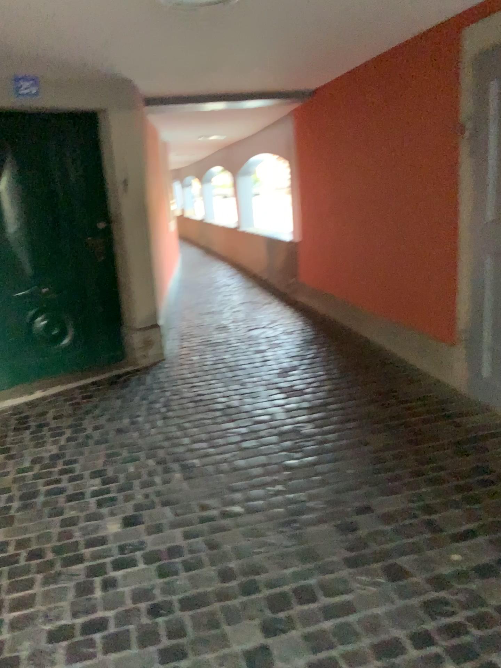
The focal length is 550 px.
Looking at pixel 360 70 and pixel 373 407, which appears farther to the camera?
pixel 360 70

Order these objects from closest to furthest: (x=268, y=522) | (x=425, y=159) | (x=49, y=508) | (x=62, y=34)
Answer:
(x=268, y=522) → (x=49, y=508) → (x=62, y=34) → (x=425, y=159)

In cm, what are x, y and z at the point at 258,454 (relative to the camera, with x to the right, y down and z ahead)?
(5, 64, 277)

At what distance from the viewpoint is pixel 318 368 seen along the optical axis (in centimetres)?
392

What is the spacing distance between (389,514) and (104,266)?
9.44ft

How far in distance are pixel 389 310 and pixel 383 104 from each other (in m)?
1.48

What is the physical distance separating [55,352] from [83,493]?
70.4 inches

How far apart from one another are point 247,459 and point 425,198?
200 cm

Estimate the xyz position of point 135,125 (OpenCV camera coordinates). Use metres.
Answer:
(-0.86, -1.52, 4.14)

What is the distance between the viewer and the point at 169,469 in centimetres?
269

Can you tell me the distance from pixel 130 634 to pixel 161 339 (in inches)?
128

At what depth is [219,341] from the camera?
4688 mm

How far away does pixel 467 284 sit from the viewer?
10.5 feet

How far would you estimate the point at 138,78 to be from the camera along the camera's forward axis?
12.7 ft

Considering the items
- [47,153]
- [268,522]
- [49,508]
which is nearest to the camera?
[268,522]

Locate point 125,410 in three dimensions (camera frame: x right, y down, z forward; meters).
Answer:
(-0.78, 0.52, 3.47)

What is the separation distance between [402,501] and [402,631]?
2.29 ft

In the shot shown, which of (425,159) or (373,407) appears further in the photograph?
(425,159)

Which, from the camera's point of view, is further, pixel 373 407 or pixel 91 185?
pixel 91 185

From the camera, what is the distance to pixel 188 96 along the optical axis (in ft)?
15.2

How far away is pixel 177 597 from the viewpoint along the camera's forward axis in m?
1.85

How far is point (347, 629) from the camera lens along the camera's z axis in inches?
65.5

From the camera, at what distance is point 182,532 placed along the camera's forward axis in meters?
2.19
